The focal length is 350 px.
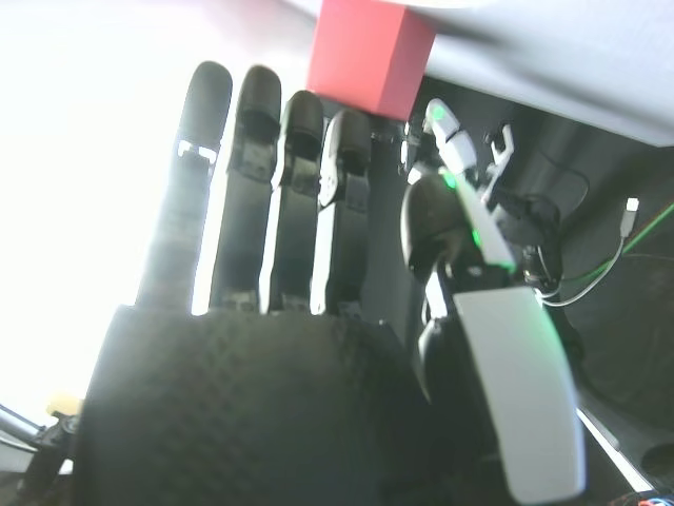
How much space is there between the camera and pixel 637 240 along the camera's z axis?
814mm
